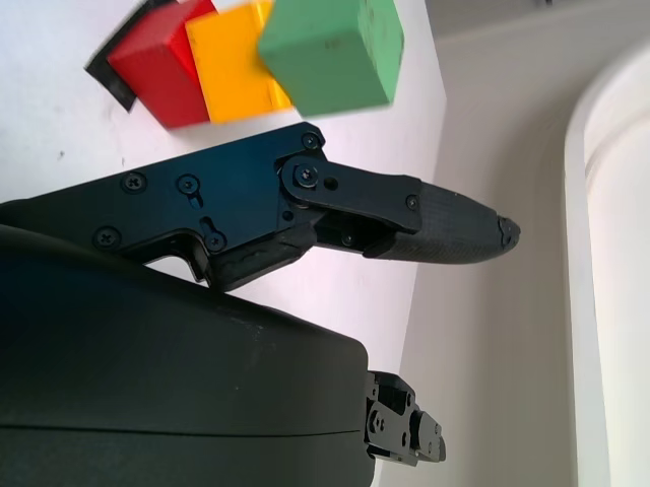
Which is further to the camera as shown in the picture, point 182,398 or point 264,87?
point 264,87

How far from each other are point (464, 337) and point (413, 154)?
350 mm

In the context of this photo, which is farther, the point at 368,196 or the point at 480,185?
the point at 480,185

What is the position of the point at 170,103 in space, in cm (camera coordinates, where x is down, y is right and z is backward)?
(-8.0, -9.3, -22.5)

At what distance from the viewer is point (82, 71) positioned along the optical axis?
20.1cm

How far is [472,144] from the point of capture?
1035 mm

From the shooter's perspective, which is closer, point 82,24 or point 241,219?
point 241,219

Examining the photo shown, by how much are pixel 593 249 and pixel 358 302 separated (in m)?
0.563

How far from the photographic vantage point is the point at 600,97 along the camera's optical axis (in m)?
0.866

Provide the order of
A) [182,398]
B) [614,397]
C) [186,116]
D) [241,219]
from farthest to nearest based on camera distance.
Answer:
[614,397] > [186,116] > [241,219] > [182,398]

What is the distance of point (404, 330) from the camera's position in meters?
0.707

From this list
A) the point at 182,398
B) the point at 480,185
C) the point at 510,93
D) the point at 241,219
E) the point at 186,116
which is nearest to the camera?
the point at 182,398

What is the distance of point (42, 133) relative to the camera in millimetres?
185

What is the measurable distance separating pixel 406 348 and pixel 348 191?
0.677 m

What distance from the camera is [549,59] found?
1.166 meters

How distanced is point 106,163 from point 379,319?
1.462ft

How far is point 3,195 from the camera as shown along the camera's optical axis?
0.563 feet

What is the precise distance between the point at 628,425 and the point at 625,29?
111.8 centimetres

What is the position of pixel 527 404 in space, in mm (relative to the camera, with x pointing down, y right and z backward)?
(259, 314, -642)

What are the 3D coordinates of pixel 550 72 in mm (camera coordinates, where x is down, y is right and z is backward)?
(-493, 623, -1133)

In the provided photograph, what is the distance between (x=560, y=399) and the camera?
63.7 cm

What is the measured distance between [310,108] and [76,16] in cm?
12.5

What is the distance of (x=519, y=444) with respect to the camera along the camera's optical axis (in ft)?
1.999
